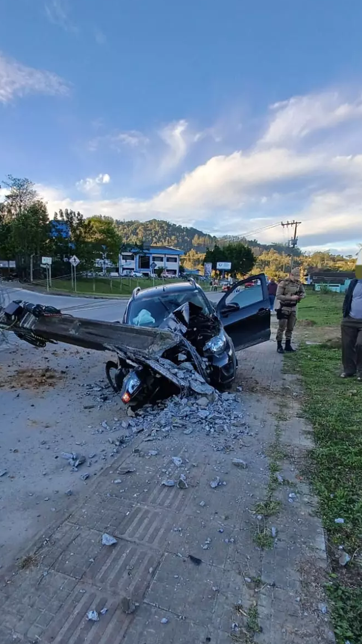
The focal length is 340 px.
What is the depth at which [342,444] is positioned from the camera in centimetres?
406

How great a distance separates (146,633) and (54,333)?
4892mm

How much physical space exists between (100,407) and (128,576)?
10.6 feet

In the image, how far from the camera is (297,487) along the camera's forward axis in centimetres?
323

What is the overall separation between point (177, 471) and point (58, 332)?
3514 millimetres

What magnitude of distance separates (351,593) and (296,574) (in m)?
0.33

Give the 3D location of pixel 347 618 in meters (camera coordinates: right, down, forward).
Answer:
(0.99, 1.78, 1.92)

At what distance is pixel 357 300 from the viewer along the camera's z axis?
6575 mm

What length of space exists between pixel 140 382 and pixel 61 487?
1862 millimetres

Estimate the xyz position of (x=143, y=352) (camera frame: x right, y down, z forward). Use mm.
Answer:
(-535, 456, 4811)

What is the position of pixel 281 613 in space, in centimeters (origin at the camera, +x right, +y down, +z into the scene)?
(61, 179, 195)

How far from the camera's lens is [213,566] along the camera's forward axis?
2.28 metres

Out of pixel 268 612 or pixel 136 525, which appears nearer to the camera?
pixel 268 612

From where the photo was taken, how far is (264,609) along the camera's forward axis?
1971 mm

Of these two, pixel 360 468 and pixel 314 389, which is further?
pixel 314 389

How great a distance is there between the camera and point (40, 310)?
20.4ft

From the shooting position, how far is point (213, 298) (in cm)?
2821

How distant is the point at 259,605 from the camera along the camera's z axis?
1996mm

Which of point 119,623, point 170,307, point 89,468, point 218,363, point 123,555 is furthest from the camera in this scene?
point 170,307

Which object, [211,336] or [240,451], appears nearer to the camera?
[240,451]

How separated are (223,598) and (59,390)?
4.74m

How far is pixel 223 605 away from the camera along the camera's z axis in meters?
1.98

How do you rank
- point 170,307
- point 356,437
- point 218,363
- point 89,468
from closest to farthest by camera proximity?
point 89,468
point 356,437
point 218,363
point 170,307
